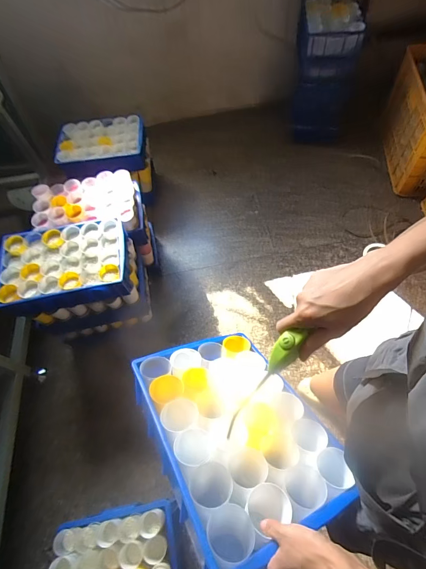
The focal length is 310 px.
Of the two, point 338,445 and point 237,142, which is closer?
point 338,445

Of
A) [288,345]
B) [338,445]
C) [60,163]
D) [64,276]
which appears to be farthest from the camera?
[60,163]

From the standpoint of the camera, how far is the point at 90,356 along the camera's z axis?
1272mm

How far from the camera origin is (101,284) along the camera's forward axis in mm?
963

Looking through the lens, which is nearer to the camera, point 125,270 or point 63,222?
point 125,270

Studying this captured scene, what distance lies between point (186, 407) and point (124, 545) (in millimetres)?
631

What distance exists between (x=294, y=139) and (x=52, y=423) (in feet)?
5.805

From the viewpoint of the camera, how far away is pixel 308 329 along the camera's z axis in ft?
1.134

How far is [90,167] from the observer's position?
1422mm

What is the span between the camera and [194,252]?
1.516 m

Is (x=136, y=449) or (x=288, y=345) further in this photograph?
(x=136, y=449)

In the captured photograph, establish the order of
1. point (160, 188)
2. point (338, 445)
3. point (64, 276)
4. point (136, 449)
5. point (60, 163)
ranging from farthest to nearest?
point (160, 188) > point (60, 163) > point (136, 449) > point (64, 276) > point (338, 445)

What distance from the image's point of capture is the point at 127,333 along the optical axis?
1287 millimetres

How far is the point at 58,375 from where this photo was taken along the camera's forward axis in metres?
1.240

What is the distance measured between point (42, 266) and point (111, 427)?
2.129 ft

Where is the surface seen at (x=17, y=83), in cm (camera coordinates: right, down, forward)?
(-86.8, -88.8, 148.4)

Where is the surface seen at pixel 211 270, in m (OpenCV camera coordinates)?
(-0.002, -0.065, 1.468)

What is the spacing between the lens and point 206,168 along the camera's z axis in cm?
169.2

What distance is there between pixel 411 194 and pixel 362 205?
0.805ft

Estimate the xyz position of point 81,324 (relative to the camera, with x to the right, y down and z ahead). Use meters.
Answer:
(-0.490, 0.154, 1.172)

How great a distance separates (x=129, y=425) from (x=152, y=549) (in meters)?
0.429

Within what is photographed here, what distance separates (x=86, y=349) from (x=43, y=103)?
1305mm

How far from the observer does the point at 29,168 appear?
152.1cm
